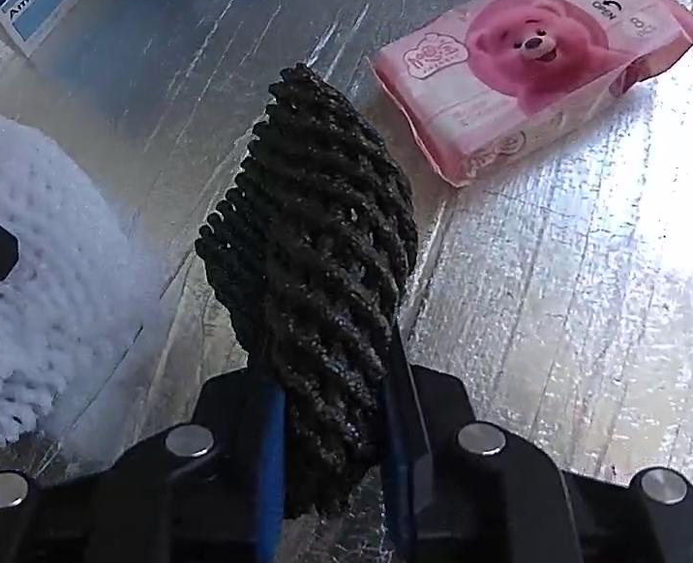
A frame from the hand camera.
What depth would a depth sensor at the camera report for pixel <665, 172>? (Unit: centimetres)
14.3
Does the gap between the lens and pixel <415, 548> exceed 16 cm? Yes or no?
No.
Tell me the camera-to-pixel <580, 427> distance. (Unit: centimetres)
13.1
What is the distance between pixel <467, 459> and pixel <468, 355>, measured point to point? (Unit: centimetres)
6.5
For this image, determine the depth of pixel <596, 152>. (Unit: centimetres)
14.9
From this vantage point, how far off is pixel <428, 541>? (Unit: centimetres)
7.1
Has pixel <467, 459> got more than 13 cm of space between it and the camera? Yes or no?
No.
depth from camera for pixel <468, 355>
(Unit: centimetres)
14.2
